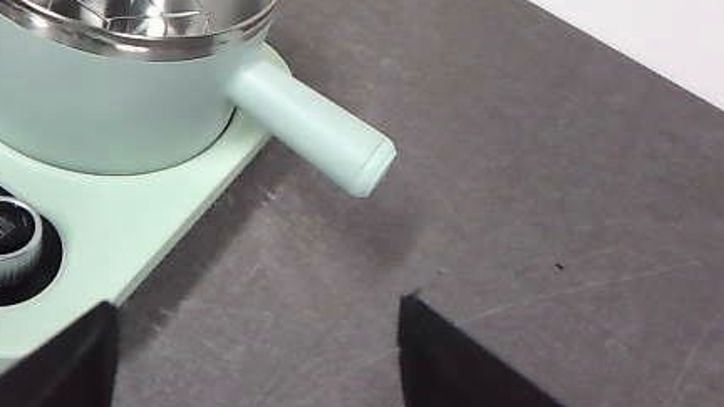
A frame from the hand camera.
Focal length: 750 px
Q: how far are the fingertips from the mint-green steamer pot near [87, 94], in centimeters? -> 22.0
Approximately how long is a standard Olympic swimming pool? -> A standard Olympic swimming pool is 50 metres long.
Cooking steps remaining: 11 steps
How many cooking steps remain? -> 11 steps remain.
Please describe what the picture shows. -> The picture shows a mint-green pot with a metal rim and a thick handle, resting on a matching base with a control knob, on a grey surface with two dark gripper fingers at the lower edge.
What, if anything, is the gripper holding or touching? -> The gripper does not appear to be holding anything.
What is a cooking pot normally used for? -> It is normally used for heating and cooking food.
